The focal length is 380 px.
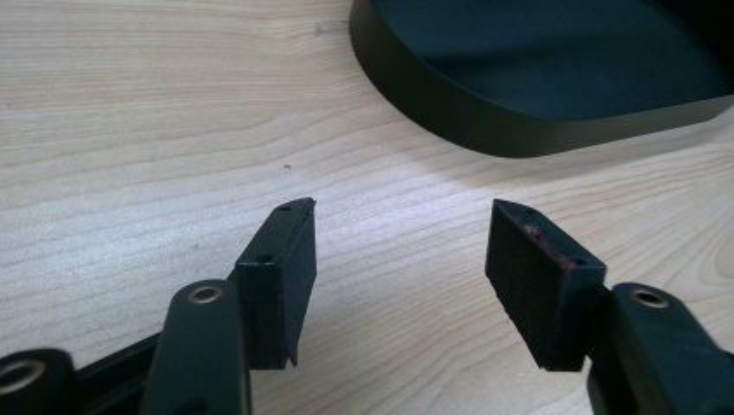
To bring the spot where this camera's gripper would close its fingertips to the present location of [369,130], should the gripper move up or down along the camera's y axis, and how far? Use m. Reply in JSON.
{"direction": "up", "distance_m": 0.043}

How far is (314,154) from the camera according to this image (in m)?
0.157

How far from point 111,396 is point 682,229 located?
0.798ft

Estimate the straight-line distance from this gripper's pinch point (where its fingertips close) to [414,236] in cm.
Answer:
3.9

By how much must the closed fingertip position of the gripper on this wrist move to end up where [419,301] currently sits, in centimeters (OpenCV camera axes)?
(1.0, 2.7, 2.5)

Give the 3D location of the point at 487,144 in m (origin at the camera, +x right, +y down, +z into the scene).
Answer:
(0.056, -0.030, 0.175)

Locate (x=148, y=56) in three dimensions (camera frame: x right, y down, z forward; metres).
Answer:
(-0.094, -0.065, 0.160)

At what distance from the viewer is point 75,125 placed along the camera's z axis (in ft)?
0.450

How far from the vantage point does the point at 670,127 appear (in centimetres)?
22.4

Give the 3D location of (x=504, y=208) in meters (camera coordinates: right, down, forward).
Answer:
(0.034, 0.000, 0.094)

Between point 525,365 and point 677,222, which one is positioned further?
point 677,222

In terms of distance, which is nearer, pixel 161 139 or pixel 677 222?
pixel 161 139

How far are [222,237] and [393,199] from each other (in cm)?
6.8

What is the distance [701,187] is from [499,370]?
17.7 cm

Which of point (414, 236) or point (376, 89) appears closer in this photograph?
point (414, 236)

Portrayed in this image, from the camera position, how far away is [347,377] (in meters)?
0.120

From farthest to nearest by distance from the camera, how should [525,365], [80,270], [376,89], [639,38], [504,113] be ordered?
1. [639,38]
2. [376,89]
3. [504,113]
4. [525,365]
5. [80,270]

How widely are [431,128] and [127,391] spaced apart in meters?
0.152

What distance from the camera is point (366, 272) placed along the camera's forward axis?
0.139 meters

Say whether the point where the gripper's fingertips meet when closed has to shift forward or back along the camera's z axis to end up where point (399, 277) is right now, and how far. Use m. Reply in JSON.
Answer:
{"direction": "forward", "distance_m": 0.028}

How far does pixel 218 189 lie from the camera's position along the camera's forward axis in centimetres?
14.0

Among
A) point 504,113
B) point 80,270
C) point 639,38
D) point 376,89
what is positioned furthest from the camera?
point 639,38

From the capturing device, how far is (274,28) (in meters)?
0.187

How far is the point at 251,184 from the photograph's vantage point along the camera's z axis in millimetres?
144

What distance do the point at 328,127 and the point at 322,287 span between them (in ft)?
0.237

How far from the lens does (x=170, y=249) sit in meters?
0.125

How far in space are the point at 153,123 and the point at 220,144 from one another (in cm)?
2.7
